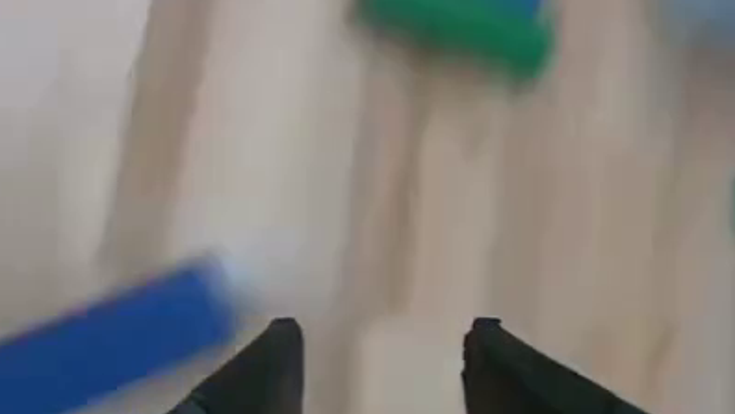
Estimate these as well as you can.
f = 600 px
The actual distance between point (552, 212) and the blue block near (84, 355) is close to 17.3 centimeters.
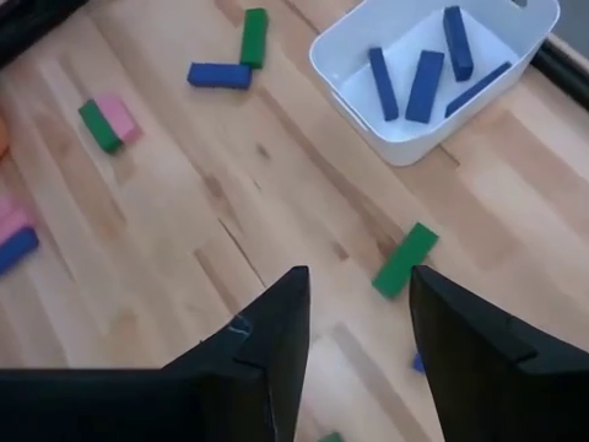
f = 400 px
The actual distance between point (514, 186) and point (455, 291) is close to 33.6 centimeters.
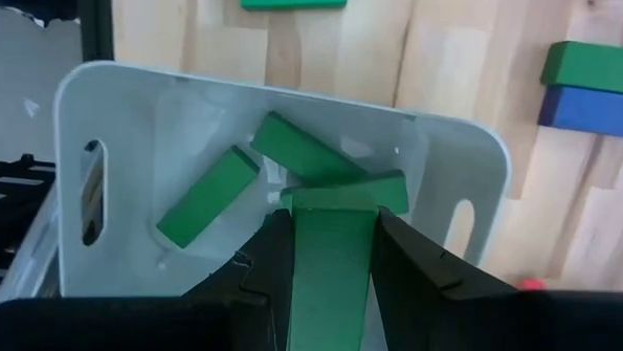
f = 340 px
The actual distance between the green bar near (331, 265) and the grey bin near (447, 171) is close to 12.5 centimeters.
